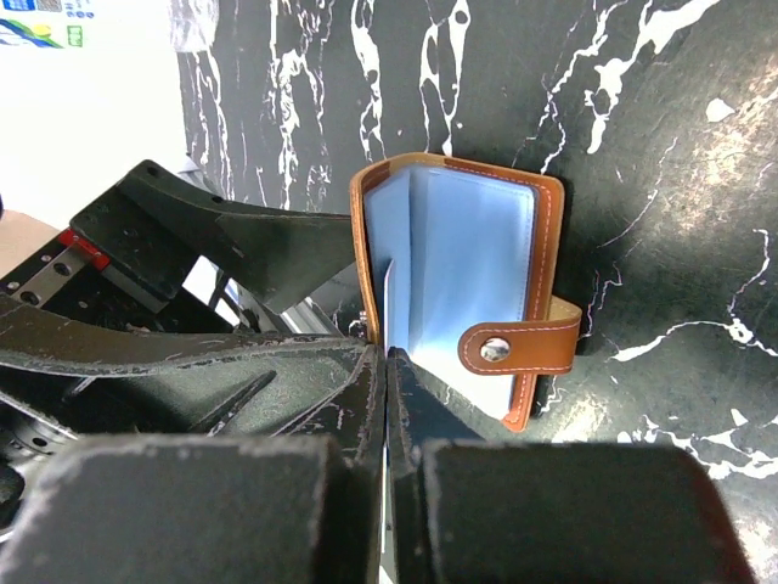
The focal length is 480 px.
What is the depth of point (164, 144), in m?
0.52
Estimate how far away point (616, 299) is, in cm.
15.3
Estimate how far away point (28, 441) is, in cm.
20.1
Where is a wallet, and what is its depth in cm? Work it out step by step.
Pixel: (457, 236)
Edge pixels: (450, 157), (486, 414)
Apparent span = sqrt((486 - 450)^2 + (414 - 157)^2) = 260 px
Actual span ≈ 10.7 cm
Distance from the camera = focal length * actual span / apparent span = 480 * 10.7 / 260 = 19.8 cm
